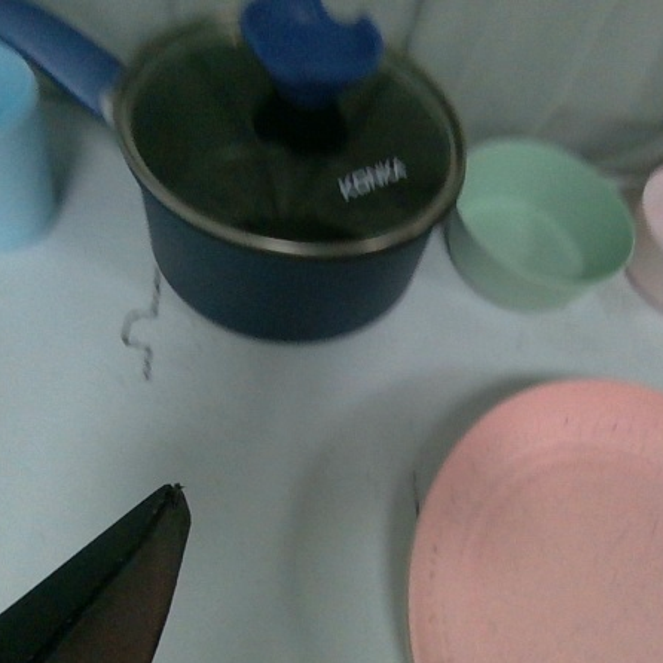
What's the lateral misalignment of the pink plate seen at [553, 605] relative to the jaws?
A) left 0.078 m
B) right 0.078 m
B) right 0.078 m
On the wrist camera, does the arm need to shift up or down to be pointed dead at the pink plate seen at [553, 605]?
A) up
B) down
B) down
Along the gripper's pointing direction, how far is the fingertip plane from the pink plate seen at [553, 605]?
A) 0.186 m
B) 0.058 m
C) 0.032 m
D) 0.103 m
D) 0.103 m
